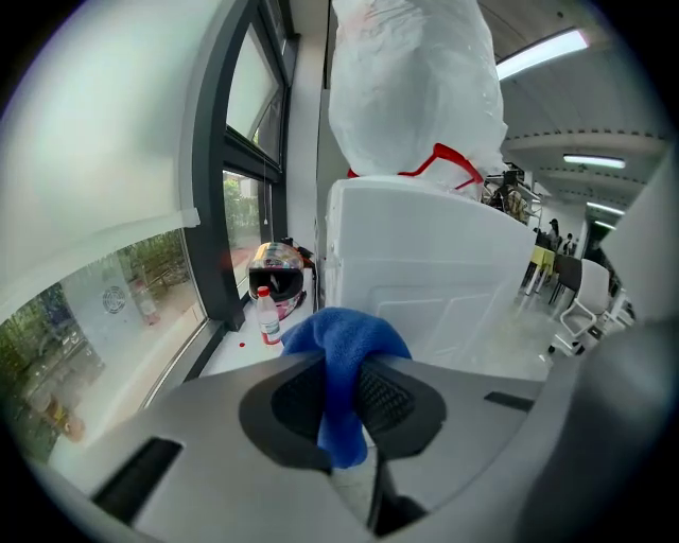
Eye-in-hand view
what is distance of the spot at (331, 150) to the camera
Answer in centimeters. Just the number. 110.8
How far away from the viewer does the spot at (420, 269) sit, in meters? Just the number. 0.122
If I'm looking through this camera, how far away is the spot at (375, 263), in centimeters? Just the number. 11.7
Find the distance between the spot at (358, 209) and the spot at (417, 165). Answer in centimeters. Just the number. 11.8
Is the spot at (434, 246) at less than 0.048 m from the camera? No.
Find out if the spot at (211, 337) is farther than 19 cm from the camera Yes.
